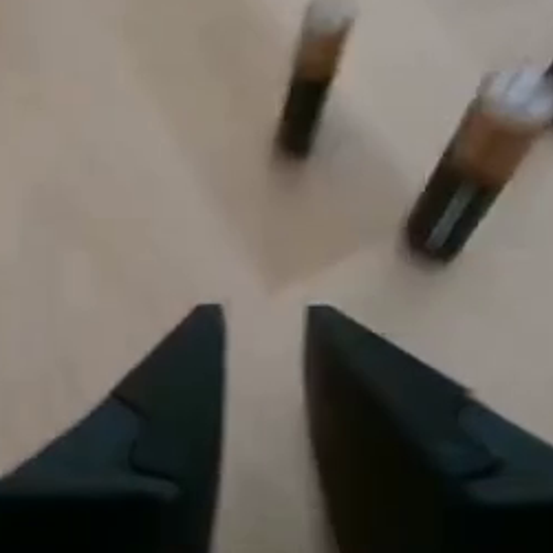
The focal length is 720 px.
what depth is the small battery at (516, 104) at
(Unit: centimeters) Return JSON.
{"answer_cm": 12.3}
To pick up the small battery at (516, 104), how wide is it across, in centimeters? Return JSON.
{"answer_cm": 1.3}
